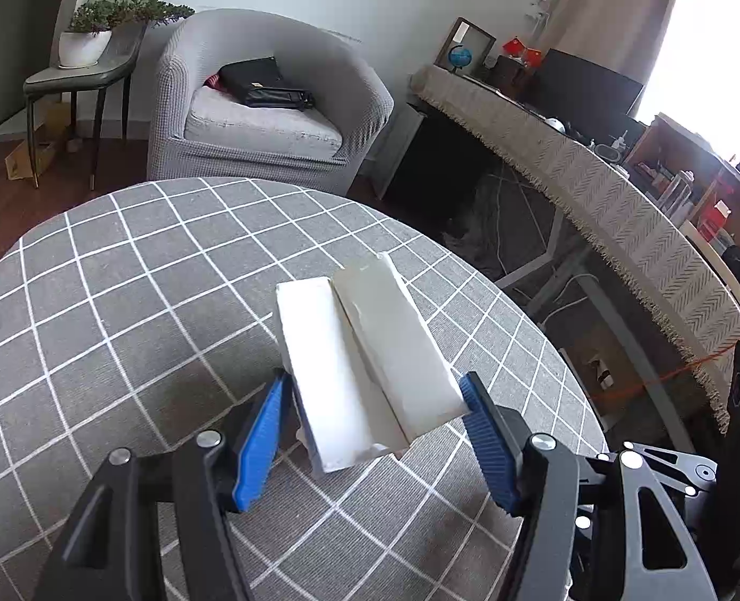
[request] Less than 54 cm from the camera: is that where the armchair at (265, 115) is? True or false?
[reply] false
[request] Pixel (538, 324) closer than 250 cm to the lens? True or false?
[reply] true
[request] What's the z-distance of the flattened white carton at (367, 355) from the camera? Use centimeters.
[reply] 11.9 cm
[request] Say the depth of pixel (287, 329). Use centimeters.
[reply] 11.9 cm
